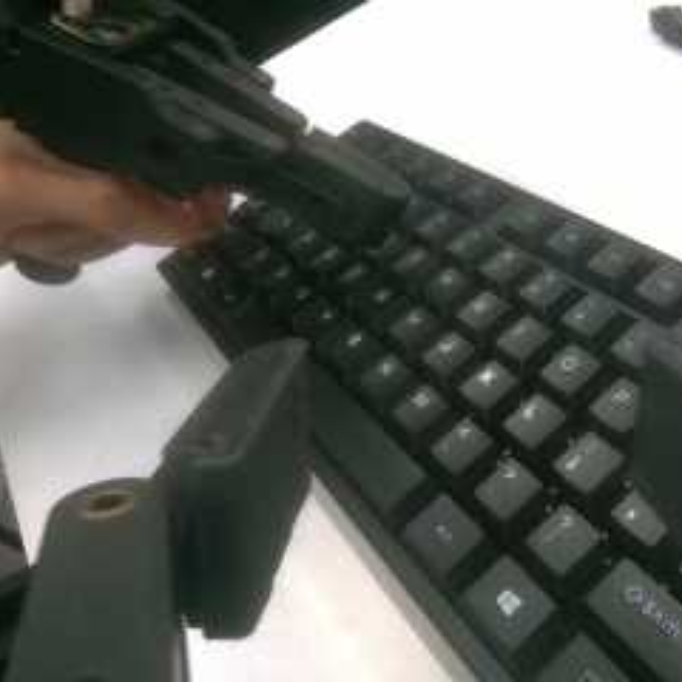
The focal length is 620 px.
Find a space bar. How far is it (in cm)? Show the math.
Pixel: (393, 487)
Edges: (338, 467), (379, 428)
Size in the image = √((379 - 338)² + (467 - 428)²) = 57 px
Real size ≈ 1.7 cm
Depth = focal length · real size / size in the image = 620 · 1.7 / 57 = 18.5 cm
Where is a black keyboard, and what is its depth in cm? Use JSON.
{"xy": [478, 328], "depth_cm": 19.7}
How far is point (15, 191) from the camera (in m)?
0.20
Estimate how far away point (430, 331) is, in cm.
20.3
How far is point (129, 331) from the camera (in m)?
0.28
